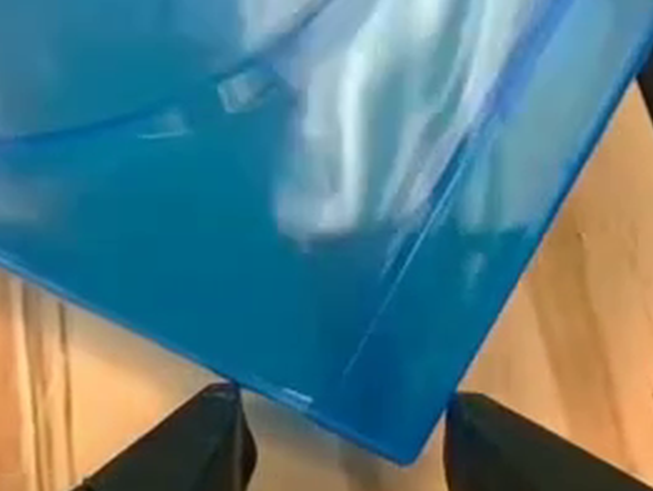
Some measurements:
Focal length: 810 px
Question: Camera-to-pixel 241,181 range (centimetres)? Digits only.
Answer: 12.4

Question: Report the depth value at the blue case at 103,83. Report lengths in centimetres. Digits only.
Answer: 12.3

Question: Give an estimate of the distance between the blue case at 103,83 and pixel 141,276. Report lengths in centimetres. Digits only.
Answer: 3.0

